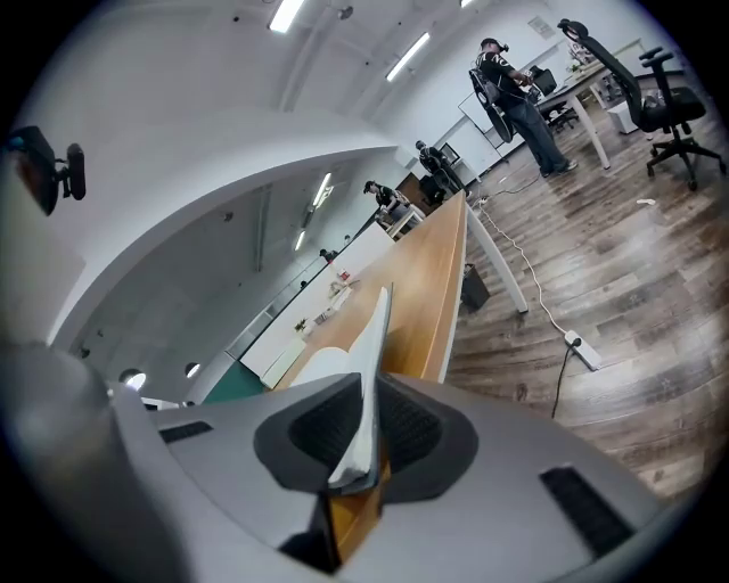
Estimate the real-world distance between the point at [343, 226] and the point at [273, 186]. Answer: ~3.14 m
For this image, determine the depth of the point at [343, 226]. Answer: ~6.03 m
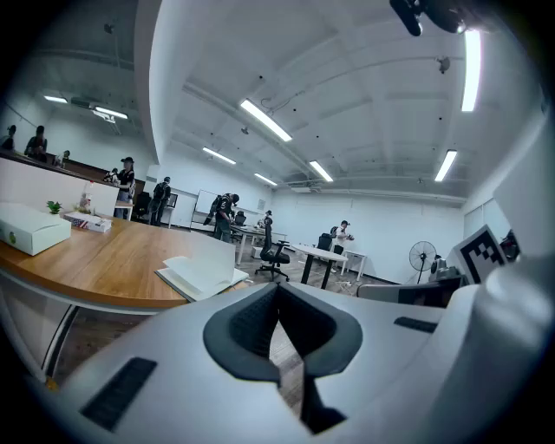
Estimate the real-world distance between the point at [293, 199] and the point at [216, 181]. Answer: ~3.48 m
For this image, determine the depth of the point at [384, 288]. Answer: ~0.11 m
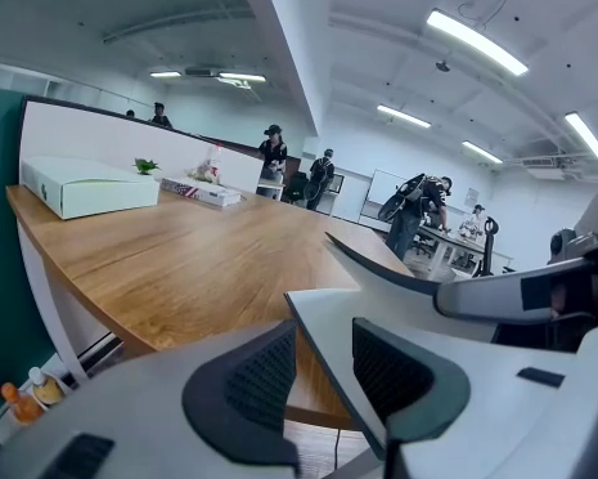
Estimate the real-world distance between the point at [362, 350] and the point at [354, 390]. Answer: ~0.08 m
For this image, determine the depth of the point at [362, 350]. Answer: ~0.09 m
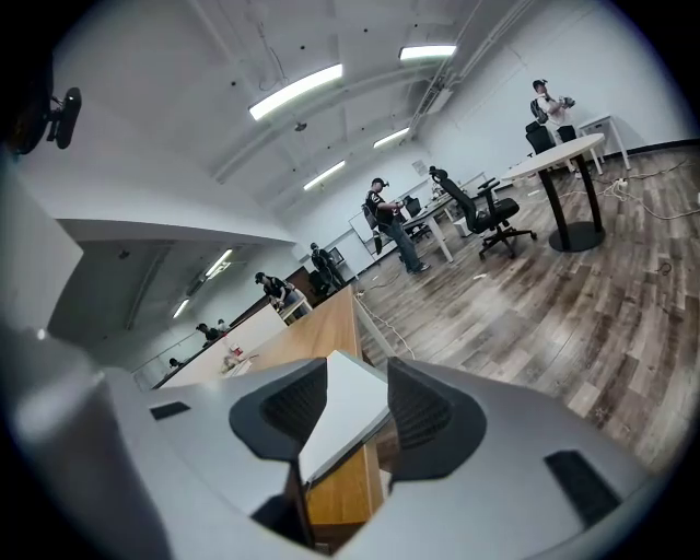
Estimate the real-world distance between the point at [273, 214] and the point at [241, 148]. Answer: ~2.44 m
For this image, determine the depth of the point at [491, 338]. Answer: ~0.81 m
